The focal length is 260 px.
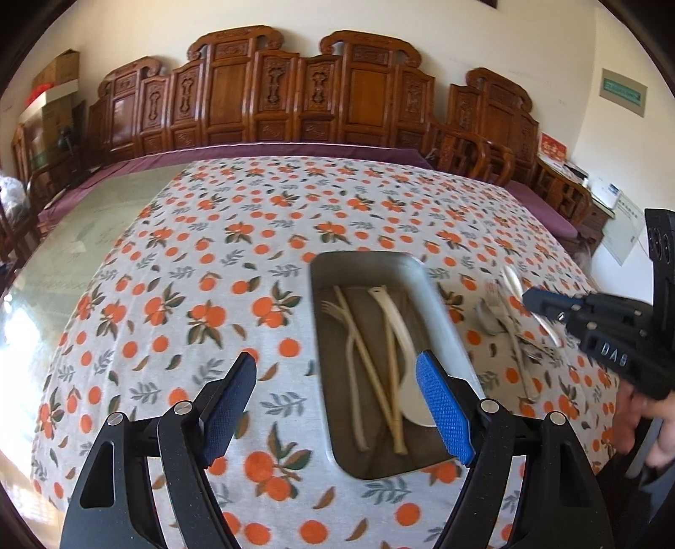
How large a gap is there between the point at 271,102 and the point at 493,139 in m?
1.259

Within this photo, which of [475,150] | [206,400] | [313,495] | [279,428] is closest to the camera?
[206,400]

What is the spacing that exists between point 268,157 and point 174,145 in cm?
93.0

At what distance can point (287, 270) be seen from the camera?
12.51 inches

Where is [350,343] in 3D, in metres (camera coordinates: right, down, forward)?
(0.013, 0.054, 0.249)

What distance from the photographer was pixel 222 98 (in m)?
0.963

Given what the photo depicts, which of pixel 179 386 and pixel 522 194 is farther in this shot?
pixel 522 194

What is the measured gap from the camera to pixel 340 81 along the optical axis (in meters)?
0.985

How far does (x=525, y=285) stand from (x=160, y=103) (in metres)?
1.725

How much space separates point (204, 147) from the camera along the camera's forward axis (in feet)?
3.462

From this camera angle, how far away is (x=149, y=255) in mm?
312

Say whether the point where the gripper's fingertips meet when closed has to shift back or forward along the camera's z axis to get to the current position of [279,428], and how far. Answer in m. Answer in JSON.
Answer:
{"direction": "forward", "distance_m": 0.057}

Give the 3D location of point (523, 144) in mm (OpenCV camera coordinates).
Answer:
(1186, -907, 1143)

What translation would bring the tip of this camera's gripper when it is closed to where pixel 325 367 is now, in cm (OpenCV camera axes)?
(-1.1, 3.9, 10.2)

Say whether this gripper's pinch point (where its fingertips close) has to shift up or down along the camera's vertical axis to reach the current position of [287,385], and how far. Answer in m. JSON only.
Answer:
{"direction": "down", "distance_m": 0.052}

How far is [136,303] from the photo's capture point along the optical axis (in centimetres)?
25.1

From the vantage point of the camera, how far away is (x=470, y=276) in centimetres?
34.9

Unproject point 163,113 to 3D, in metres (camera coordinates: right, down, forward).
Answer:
(-0.949, -0.950, 0.936)

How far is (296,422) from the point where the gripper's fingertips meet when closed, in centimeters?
10.5

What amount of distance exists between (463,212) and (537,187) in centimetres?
130.2

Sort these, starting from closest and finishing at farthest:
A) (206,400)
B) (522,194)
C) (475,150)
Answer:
(206,400), (475,150), (522,194)

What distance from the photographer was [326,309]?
0.277 metres

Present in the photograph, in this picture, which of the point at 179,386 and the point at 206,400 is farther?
the point at 179,386

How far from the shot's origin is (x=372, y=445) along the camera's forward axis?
0.602ft

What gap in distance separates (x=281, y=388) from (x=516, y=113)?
1.828 m

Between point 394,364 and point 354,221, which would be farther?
point 354,221

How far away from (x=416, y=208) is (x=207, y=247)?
1.246 ft
